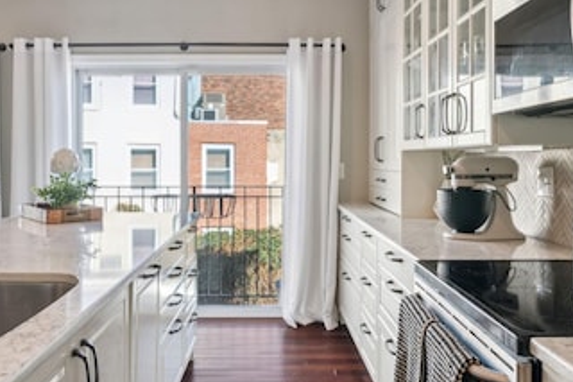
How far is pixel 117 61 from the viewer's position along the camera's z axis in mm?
3708

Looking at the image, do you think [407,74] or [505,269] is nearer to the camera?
[505,269]

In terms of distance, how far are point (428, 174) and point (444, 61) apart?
92 cm

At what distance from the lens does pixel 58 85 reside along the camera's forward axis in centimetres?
358

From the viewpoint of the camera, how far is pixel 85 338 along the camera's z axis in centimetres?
118

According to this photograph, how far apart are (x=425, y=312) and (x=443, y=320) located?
88 mm

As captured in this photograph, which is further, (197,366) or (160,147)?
(160,147)

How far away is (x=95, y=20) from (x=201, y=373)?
258 cm

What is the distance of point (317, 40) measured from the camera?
3.61 meters

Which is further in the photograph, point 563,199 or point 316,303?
point 316,303

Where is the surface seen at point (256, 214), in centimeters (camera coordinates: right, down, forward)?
(-25, 18, 418)

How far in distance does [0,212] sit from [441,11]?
10.6 ft

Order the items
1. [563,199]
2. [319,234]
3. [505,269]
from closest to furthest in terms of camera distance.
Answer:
[505,269], [563,199], [319,234]

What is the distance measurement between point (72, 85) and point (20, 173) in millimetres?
743

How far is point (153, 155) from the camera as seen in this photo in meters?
3.93

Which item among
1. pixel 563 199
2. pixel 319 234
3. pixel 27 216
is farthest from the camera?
pixel 319 234

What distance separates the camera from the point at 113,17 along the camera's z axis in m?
3.66

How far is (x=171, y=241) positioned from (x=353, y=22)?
2.37 meters

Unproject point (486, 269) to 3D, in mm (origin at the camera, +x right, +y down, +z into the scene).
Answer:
(602, 233, 1562)

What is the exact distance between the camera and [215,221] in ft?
13.6

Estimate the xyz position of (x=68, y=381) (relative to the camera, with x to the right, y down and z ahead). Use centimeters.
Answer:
(-46, 40, 110)

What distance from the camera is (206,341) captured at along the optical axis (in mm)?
3370

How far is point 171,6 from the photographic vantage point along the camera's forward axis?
12.0ft
